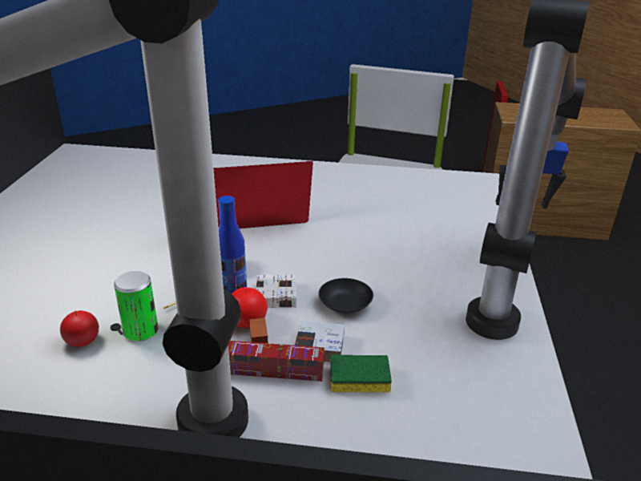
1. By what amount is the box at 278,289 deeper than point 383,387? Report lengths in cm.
~21.4 centimetres
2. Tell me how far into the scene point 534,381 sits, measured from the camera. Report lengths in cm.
~107.6 centimetres
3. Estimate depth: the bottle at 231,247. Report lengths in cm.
~117.6 centimetres
